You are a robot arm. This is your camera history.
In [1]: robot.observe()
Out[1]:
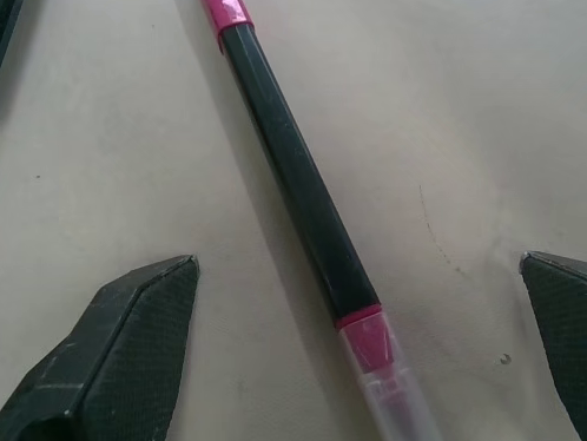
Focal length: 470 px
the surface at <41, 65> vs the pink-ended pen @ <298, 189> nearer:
pink-ended pen @ <298, 189>
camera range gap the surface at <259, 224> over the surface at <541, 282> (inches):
0.8
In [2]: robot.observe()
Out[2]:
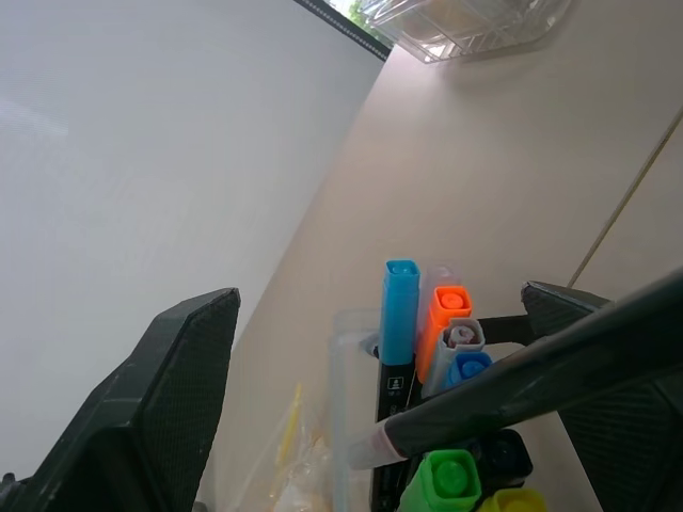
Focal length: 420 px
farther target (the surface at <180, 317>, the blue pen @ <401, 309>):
blue pen @ <401, 309>
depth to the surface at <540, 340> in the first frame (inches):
3.7
